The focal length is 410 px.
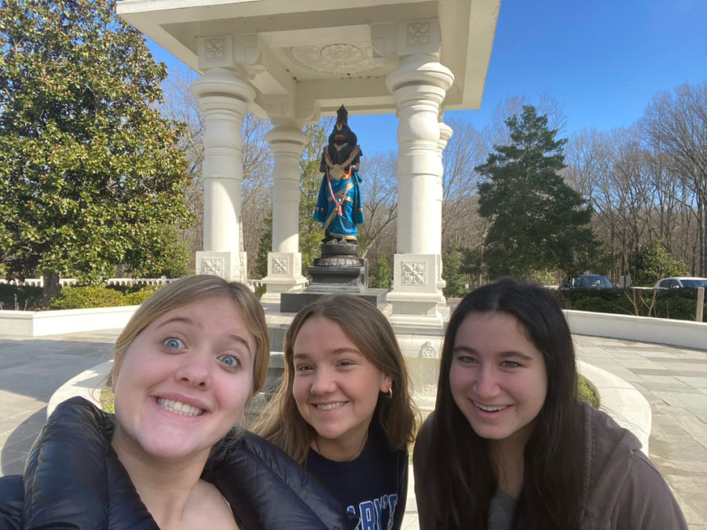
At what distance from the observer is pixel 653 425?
4.61m

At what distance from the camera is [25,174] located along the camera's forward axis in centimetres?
1104

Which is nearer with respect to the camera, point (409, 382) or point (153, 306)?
point (153, 306)

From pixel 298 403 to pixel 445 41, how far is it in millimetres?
6965

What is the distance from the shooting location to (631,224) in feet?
90.4

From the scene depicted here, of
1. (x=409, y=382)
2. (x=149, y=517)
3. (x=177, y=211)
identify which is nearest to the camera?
(x=149, y=517)

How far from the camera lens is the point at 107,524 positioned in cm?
78

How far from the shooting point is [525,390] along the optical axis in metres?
1.32

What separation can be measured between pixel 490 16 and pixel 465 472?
6183 mm

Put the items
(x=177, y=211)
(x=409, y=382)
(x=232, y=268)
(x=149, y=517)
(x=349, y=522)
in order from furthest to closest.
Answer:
(x=177, y=211) > (x=232, y=268) > (x=409, y=382) > (x=349, y=522) > (x=149, y=517)

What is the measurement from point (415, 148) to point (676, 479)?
431cm

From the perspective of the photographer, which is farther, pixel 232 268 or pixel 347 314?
pixel 232 268

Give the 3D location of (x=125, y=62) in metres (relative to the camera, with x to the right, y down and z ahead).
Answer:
(-6.99, -6.21, 12.70)

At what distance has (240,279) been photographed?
6.62 m

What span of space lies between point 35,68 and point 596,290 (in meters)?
18.4

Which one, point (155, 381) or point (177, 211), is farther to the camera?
point (177, 211)

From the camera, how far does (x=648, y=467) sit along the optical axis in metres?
1.20

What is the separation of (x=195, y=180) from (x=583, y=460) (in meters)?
27.2

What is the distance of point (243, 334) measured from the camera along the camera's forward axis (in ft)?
3.84

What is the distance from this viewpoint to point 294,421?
1717mm

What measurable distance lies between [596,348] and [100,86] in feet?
47.7

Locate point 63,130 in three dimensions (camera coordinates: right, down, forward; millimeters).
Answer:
(-8305, -3844, 11859)

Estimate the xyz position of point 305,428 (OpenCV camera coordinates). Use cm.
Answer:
(-20, 68, 172)
